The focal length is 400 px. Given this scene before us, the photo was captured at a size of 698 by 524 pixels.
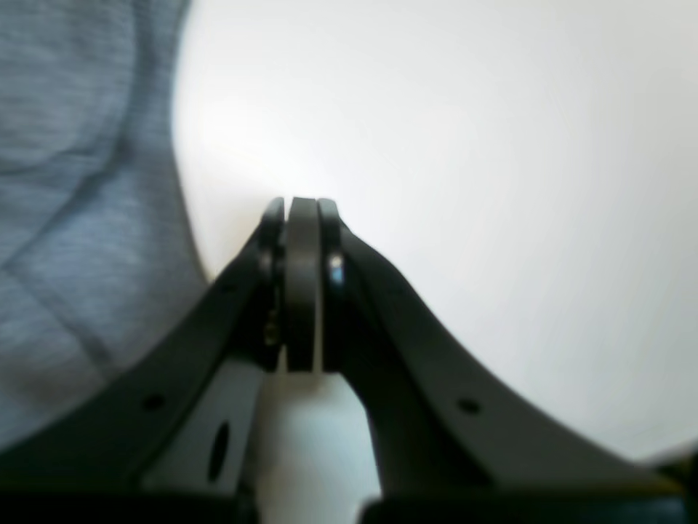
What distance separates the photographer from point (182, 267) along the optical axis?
158 mm

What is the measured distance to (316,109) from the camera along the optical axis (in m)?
0.173

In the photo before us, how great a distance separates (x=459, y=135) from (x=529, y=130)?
0.037 metres

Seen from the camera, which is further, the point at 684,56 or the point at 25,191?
the point at 684,56

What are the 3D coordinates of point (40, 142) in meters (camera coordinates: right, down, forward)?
(-0.119, -0.046, 0.142)

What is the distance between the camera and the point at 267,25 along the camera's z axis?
16.6cm

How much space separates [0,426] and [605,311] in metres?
0.279

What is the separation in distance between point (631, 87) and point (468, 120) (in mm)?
93

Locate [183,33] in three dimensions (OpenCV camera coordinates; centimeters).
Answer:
(-6.8, -9.4, 15.7)

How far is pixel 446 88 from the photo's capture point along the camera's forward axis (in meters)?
0.189

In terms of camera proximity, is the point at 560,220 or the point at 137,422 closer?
the point at 137,422

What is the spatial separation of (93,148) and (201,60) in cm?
5.6

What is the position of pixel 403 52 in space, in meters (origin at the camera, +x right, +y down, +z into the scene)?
(0.024, -0.094, 0.182)

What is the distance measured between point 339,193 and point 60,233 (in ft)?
0.375

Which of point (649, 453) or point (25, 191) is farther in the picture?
point (649, 453)

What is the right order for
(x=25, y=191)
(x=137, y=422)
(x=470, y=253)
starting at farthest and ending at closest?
(x=470, y=253), (x=25, y=191), (x=137, y=422)

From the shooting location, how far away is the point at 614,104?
0.700 ft

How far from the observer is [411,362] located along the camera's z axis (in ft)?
0.220

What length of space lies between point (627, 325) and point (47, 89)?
0.950 feet

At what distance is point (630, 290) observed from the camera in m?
0.221

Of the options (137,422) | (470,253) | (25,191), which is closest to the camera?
(137,422)

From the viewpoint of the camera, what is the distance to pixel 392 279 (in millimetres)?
89

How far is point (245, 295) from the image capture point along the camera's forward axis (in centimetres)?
8.0
